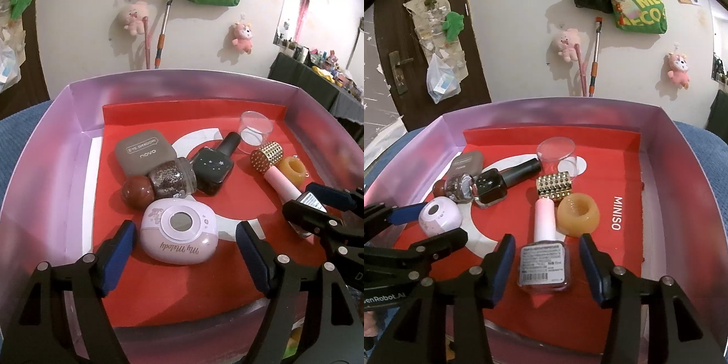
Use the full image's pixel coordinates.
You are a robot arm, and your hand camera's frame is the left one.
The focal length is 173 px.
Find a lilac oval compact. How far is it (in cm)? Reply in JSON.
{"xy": [180, 236], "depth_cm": 9.8}
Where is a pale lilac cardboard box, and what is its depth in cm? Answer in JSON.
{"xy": [46, 157], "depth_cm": 10.3}
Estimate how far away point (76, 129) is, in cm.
16.7
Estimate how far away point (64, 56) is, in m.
0.725
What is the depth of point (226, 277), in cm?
10.6
